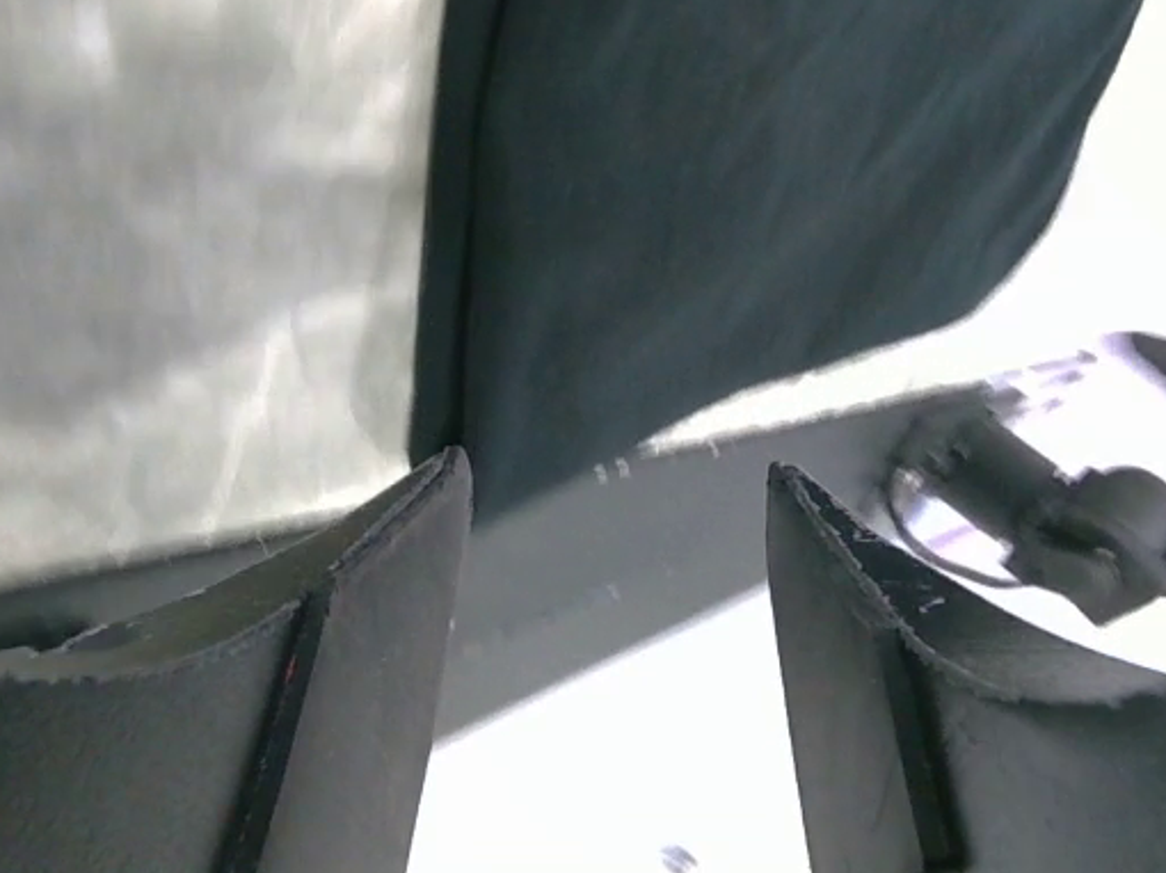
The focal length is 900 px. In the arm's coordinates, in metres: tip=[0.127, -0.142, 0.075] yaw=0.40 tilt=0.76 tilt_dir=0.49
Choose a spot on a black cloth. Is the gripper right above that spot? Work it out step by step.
Black cloth: pixel (776, 74)
Where the gripper would land: (393, 273)
Gap right in the picture ≈ 0.091 m
Gap up in the picture ≈ 0.019 m
Picture right, in the arm's axes = (cos(yaw), sin(yaw)) = (cos(0.40), sin(0.40)) = (0.921, 0.389)
Picture up, in the arm's axes = (-sin(yaw), cos(yaw)) = (-0.389, 0.921)
Move = gap right × picture right + gap up × picture up = 0.091 × (0.921, 0.389) + 0.019 × (-0.389, 0.921) = (0.076, 0.053) m
Target = tip + move = (0.127, -0.142) + (0.076, 0.053) = (0.203, -0.089) m
Distance to move = √(0.076² + 0.053²) = 0.093 m
Lined up (within 0.02 m)? 0.093 ≥ 0.02, so no
